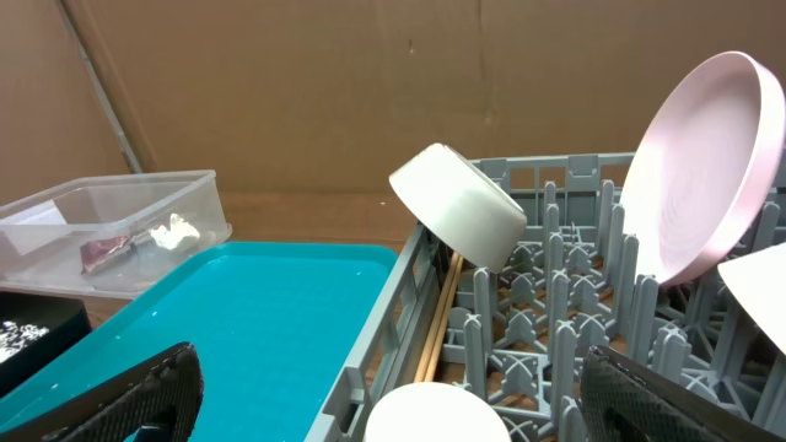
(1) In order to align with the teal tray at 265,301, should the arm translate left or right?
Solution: left
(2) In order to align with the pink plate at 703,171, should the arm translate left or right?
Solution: right
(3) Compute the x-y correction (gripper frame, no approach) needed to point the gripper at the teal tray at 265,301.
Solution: left by 142 mm; down by 201 mm
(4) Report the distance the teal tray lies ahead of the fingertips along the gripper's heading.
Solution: ~300 mm
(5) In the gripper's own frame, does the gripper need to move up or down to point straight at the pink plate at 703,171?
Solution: down
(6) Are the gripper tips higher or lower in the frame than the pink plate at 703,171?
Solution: lower
